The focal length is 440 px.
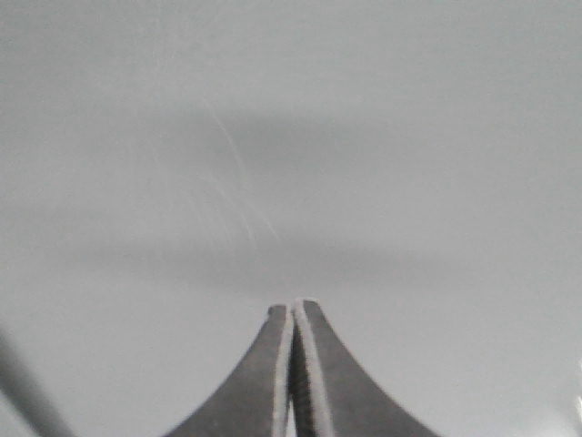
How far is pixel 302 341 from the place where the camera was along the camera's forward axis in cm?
9.2

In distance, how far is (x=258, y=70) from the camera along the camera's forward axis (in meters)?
0.22

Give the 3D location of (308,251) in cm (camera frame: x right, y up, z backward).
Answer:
(0.8, -2.5, -26.0)

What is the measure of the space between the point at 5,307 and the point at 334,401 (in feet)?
0.91

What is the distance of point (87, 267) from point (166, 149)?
0.09 m

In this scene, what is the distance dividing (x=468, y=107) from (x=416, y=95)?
0.088 feet

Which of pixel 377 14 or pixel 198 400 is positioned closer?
pixel 377 14

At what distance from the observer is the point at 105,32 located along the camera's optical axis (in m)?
0.21

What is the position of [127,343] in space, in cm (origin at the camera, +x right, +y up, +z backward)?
(-10.6, -8.5, -28.4)

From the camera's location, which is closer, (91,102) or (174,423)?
(91,102)

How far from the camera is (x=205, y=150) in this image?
23.5 centimetres

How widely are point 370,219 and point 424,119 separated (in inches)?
2.39

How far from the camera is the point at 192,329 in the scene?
0.28 m

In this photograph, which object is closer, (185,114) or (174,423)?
(185,114)

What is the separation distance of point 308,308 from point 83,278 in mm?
201

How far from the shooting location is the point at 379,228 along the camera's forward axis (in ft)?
0.83

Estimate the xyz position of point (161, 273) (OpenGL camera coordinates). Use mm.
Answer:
(-78, -38, -262)

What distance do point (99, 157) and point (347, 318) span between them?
0.17 m

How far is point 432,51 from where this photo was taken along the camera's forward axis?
8.51 inches

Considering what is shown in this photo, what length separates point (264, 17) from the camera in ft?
0.71

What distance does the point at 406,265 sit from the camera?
26.3 cm
